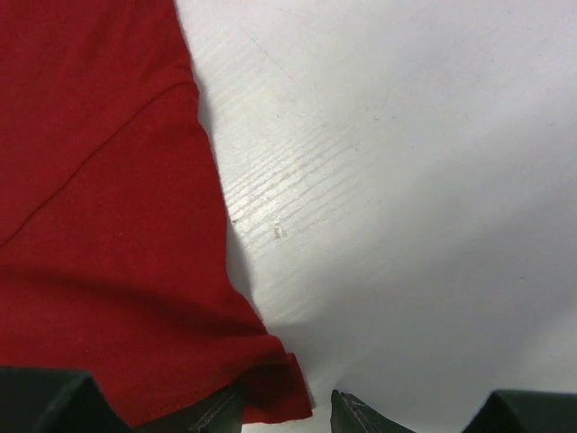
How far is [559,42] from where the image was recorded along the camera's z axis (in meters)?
0.11

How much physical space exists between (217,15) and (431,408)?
0.17m

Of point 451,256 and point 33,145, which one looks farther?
point 33,145

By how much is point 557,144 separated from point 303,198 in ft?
0.28

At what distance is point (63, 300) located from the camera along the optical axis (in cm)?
15.3

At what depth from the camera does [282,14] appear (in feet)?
0.42

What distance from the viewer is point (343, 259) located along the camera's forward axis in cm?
13.4

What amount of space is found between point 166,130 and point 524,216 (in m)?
0.14

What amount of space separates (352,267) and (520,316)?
6.1 cm

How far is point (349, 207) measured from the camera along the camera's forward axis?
0.432ft

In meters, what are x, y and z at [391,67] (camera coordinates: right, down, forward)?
(0.037, -0.052, 0.124)

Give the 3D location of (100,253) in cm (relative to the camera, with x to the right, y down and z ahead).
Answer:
(-8.0, 1.6, 15.2)

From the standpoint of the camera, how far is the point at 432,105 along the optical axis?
122 mm

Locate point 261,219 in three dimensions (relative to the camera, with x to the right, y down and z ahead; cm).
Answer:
(-1.0, 0.2, 13.9)

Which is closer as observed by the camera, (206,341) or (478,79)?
(478,79)

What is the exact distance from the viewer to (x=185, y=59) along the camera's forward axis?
138 millimetres

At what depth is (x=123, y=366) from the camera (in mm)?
145

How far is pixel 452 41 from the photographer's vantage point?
11.9 centimetres

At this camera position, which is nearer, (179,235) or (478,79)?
(478,79)

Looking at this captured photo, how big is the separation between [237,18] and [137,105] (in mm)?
53
